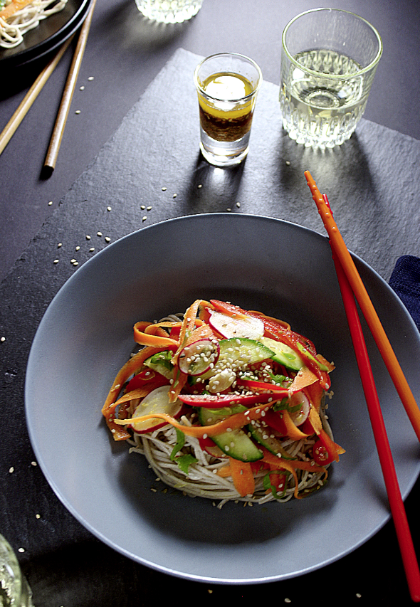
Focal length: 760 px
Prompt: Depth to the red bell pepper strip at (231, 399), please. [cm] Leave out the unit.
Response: 43.0

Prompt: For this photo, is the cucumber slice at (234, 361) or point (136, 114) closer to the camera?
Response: cucumber slice at (234, 361)

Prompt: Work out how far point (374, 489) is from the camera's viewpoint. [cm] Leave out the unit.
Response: 42.4

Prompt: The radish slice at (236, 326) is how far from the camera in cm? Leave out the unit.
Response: 46.2

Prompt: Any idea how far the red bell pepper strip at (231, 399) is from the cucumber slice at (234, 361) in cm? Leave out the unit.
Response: 2.6

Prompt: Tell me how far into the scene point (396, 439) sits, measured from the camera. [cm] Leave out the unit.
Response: 43.5

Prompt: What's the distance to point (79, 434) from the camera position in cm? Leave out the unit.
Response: 45.1

